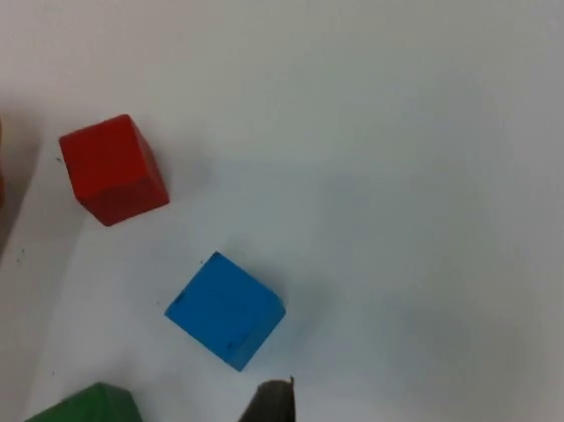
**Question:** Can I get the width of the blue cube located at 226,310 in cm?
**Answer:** About 6.3 cm.

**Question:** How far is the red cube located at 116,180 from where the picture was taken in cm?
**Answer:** About 40.0 cm.

